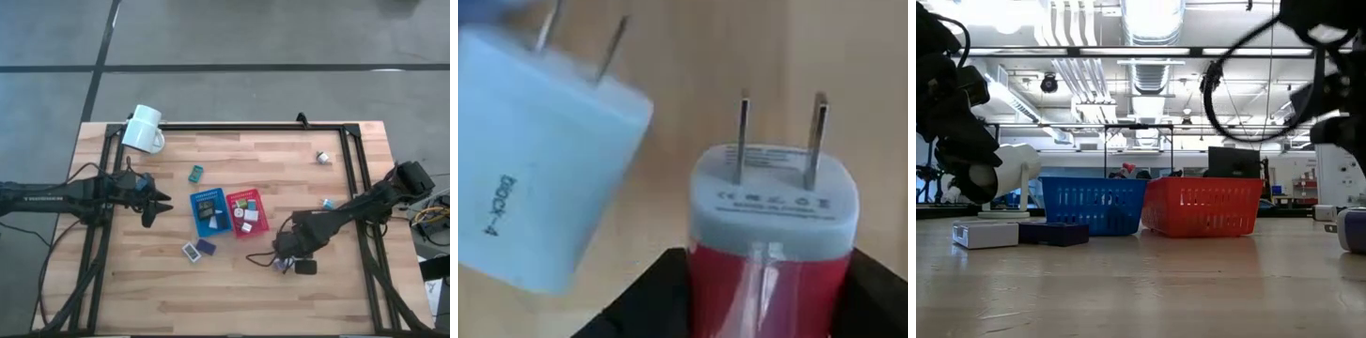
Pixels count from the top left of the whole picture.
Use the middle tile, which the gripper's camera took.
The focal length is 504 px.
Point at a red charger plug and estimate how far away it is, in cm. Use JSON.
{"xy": [771, 278], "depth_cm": 8.3}
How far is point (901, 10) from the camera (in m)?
0.119
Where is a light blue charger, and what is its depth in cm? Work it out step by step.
Location: (514, 170)
Opposite edges: (471, 267), (563, 56)
Size in the image = sqrt((563 - 471)**2 + (267 - 56)**2) = 230 px
Real size ~ 4.8 cm
Distance from the camera = focal length * real size / size in the image = 504 * 4.8 / 230 = 10.5 cm
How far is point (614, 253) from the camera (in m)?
0.138
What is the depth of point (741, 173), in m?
0.087
